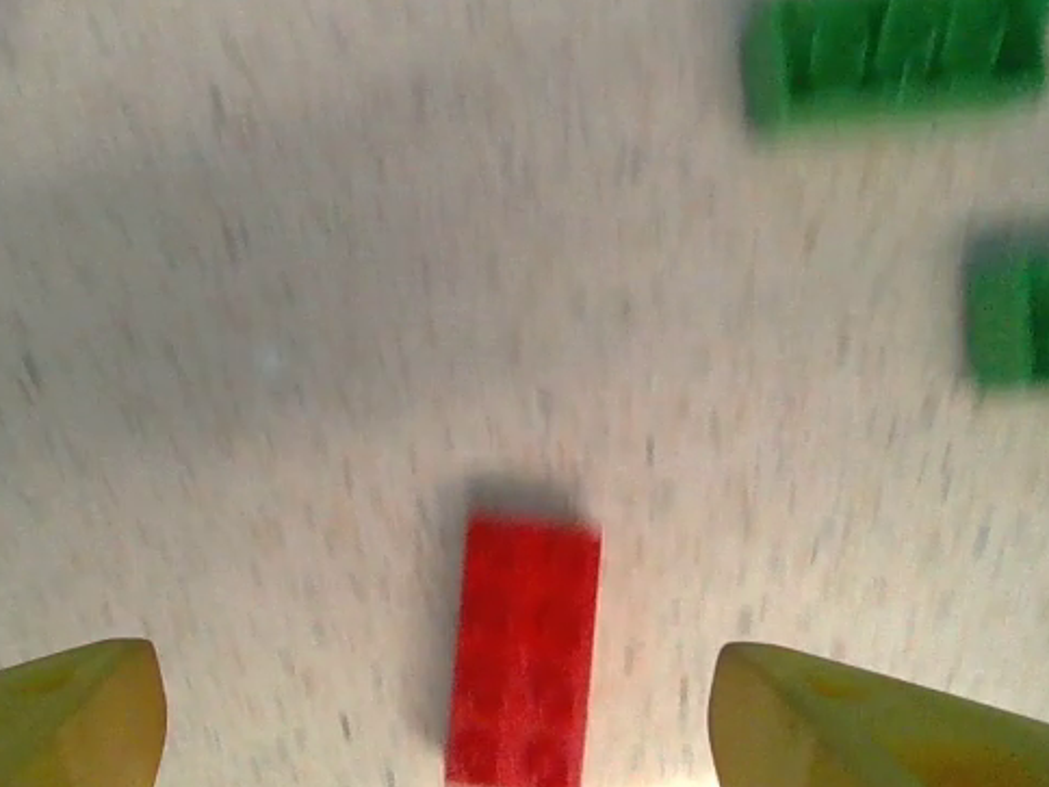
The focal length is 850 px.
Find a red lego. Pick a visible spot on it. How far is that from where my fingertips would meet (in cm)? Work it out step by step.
Where the fingertips would meet: at (431, 688), depth ≈ 9.3 cm
Red lego: at (519, 710), depth ≈ 19.4 cm
Ahead = object depth − fingertip depth = 19.4 − 9.3 = 10.1 cm
Right of the fingertips ≈ 2.2 cm
Down from the fingertips ≈ 4.2 cm
Straight-line distance = √(ahead² + right² + down²) = √(10.1² + 2.2² + 4.2²) = 11.2 cm
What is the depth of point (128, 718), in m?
0.085
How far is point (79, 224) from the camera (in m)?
0.226
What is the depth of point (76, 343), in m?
0.224
